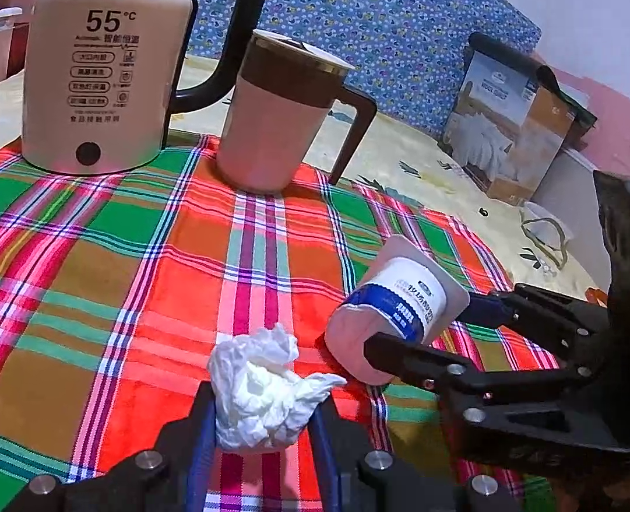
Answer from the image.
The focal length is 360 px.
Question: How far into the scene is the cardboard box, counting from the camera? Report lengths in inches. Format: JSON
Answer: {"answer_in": 43.0}

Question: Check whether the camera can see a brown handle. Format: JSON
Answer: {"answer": true}

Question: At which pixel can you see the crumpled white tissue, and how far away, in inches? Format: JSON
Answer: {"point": [260, 404], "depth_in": 3.6}

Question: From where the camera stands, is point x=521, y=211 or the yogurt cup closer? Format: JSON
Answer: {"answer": "yogurt cup"}

